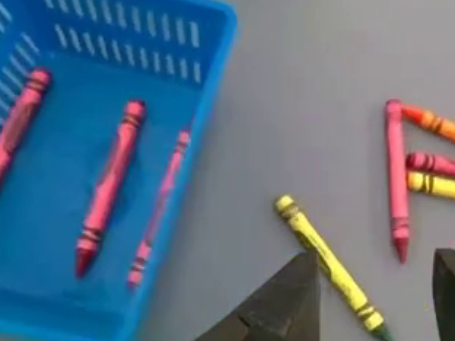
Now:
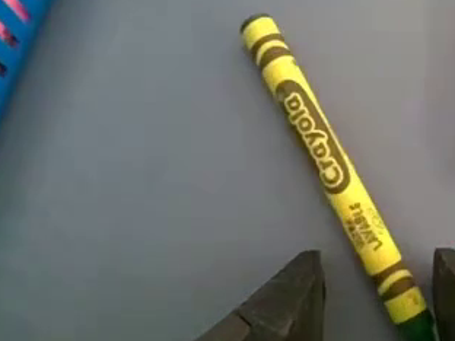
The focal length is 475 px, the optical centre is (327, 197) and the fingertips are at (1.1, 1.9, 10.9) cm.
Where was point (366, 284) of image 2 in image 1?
[351, 313]
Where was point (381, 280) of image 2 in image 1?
[359, 311]
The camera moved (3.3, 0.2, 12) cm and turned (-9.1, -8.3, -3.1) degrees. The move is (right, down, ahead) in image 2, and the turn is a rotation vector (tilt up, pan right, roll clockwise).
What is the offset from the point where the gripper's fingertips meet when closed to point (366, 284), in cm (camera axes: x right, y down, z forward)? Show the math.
Same point in image 1: (351, 313)
Lens distortion: small
Without the rotation = (351, 313) rotated by (9.1, 8.3, 3.1) degrees = (415, 240)
Parallax in x = 415 - 366 = 49 px
Pixels from centre = 415 - 327 = 88 px
Depth = (focal length × move right - pixels from centre × move ahead) / parallax = (475 × 3.3 - 88 × 12) / 49 = (1567.5 - 1056) / 49 = 511.5 / 49 = 10.4 cm
Right of the camera = (x - centre x) × depth / focal length = (366 - 327) × 10.4 / 475 = 0.9 cm
Down from the camera = (y - centre y) × depth / focal length = (284 - 197) × 10.4 / 475 = 1.9 cm
Offset = (right, down, depth) - fingertips = (0.9, 1.9, 10.4) - (1.1, 1.9, 10.9) = (-0.2, 0.0, -0.5) cm
Between the fingers? yes
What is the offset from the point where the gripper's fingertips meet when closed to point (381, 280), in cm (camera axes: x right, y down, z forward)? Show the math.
Same point in image 1: (359, 311)
Lens distortion: small
Without the rotation = (359, 311) rotated by (9.1, 8.3, 3.1) degrees = (423, 238)
Parallax in x = 423 - 381 = 42 px
Pixels from centre = 423 - 327 = 96 px
Depth = (focal length × move right - pixels from centre × move ahead) / parallax = (475 × 3.3 - 96 × 12) / 42 = (1567.5 - 1152) / 42 = 415.5 / 42 = 9.9 cm
Right of the camera = (x - centre x) × depth / focal length = (381 - 327) × 9.9 / 475 = 1.1 cm
Down from the camera = (y - centre y) × depth / focal length = (280 - 197) × 9.9 / 475 = 1.7 cm
Offset = (right, down, depth) - fingertips = (1.1, 1.7, 9.9) - (1.1, 1.9, 10.9) = (0.0, -0.2, -1.0) cm
Between the fingers? yes
